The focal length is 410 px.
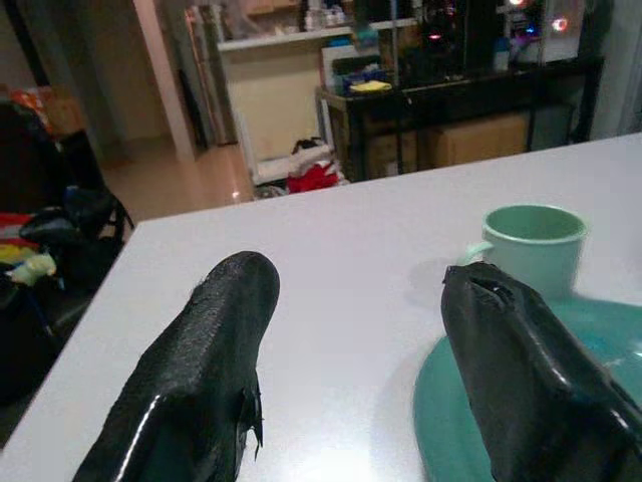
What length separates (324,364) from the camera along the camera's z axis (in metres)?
0.311

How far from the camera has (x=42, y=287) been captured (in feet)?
3.483

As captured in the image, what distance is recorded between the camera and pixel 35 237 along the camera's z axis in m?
1.058

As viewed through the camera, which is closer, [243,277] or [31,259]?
[243,277]

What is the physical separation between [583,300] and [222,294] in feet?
1.066

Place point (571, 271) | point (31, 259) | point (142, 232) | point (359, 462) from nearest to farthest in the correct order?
1. point (359, 462)
2. point (571, 271)
3. point (142, 232)
4. point (31, 259)

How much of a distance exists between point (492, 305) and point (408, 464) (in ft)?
0.652

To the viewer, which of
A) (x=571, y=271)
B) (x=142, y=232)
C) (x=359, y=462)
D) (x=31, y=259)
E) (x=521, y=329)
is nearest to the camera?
(x=521, y=329)

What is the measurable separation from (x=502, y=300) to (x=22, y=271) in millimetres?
1235

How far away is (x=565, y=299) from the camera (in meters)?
0.330

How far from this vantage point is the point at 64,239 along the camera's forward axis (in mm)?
1063

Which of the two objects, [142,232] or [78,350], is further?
[142,232]

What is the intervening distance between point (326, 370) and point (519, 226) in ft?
0.676

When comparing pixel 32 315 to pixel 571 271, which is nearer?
pixel 571 271

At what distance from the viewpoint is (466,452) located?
8.53 inches

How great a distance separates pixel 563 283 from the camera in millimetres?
323

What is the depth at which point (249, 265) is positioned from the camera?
0.293 ft

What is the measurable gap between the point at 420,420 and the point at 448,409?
0.023m

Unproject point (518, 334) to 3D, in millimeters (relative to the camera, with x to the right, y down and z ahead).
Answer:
(32, 16, 67)

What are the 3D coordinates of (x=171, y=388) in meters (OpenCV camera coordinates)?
(-0.022, 0.021, 0.057)

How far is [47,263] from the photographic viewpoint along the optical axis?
103.1 cm

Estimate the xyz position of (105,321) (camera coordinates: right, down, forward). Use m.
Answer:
(-0.215, 0.080, 0.401)
